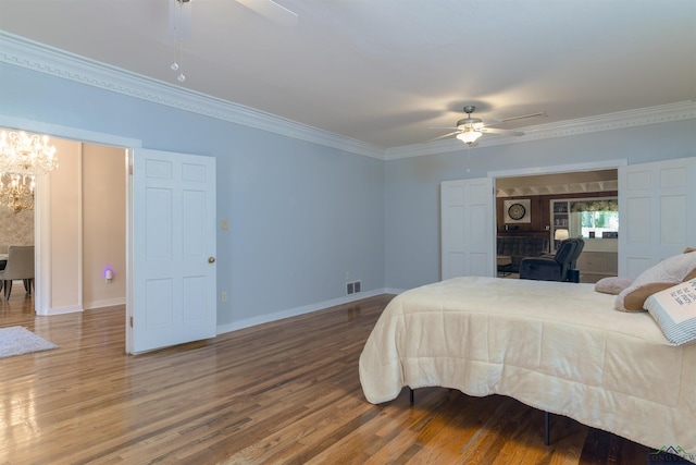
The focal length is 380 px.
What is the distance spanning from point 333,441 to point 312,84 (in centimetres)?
320

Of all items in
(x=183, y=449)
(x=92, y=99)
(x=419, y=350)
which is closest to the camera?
(x=183, y=449)

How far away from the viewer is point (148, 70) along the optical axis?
11.7ft

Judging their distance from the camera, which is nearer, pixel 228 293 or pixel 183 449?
pixel 183 449

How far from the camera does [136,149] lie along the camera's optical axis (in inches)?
147

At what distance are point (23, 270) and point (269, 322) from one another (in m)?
4.94

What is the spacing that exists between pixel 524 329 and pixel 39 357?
4.23m

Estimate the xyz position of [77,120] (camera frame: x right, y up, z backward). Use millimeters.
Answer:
(-2401, 995, -3406)

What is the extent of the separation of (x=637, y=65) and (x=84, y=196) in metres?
7.23

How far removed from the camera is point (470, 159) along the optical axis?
245 inches

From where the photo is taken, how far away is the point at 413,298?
2.60 m

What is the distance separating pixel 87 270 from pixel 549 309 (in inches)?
253

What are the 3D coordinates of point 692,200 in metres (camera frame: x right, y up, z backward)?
(3.92, 0.36, -4.37)

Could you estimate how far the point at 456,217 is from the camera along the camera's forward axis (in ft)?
20.3

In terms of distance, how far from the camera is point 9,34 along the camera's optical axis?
116 inches

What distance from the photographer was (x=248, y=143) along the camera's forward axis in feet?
15.8

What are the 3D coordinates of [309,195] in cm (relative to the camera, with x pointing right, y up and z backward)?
(-57, 55, -566)

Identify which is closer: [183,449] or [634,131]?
[183,449]

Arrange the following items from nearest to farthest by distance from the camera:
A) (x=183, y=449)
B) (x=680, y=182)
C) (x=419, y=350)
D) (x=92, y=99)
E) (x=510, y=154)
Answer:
(x=183, y=449)
(x=419, y=350)
(x=92, y=99)
(x=680, y=182)
(x=510, y=154)

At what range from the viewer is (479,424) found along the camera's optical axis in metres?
2.36

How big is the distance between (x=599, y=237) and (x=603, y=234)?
13 centimetres

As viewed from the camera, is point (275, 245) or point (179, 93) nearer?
point (179, 93)

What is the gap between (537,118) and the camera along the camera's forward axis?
5109 mm
